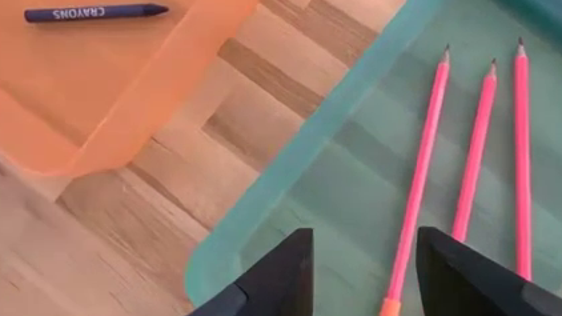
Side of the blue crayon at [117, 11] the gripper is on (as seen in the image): right
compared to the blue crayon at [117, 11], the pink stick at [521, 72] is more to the right in this shot.
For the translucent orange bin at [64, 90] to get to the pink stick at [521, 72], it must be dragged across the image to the right.
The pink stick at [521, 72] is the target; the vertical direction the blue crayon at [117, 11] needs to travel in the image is down.
